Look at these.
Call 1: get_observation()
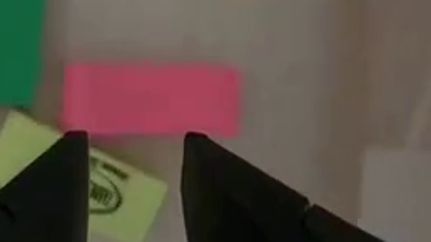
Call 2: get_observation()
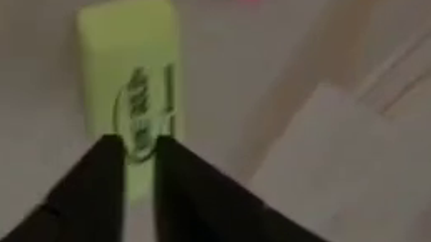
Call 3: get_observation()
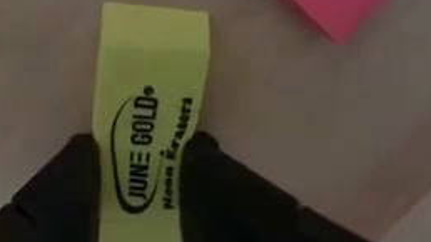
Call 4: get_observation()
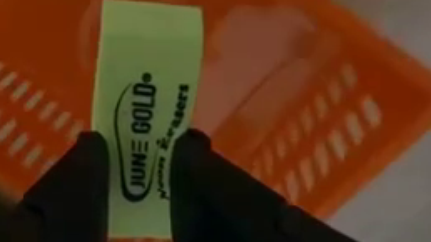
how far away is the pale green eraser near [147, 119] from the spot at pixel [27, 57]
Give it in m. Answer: Close to 0.133 metres.
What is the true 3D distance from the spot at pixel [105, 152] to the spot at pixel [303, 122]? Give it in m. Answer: Close to 0.132 metres.
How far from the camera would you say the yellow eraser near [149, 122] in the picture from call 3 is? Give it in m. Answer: About 0.099 metres.
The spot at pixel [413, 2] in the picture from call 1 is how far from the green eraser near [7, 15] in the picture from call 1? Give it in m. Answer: Straight line: 0.123 metres.
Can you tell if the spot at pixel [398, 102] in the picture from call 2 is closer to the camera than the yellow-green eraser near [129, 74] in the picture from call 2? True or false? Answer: false
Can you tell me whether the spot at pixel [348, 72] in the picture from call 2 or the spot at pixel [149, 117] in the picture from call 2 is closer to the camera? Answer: That's the spot at pixel [149, 117] in the picture from call 2.
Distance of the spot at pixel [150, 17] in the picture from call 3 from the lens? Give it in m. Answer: Around 0.094 metres.
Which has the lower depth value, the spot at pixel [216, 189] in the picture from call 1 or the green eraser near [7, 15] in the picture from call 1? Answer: Looks like the spot at pixel [216, 189] in the picture from call 1.
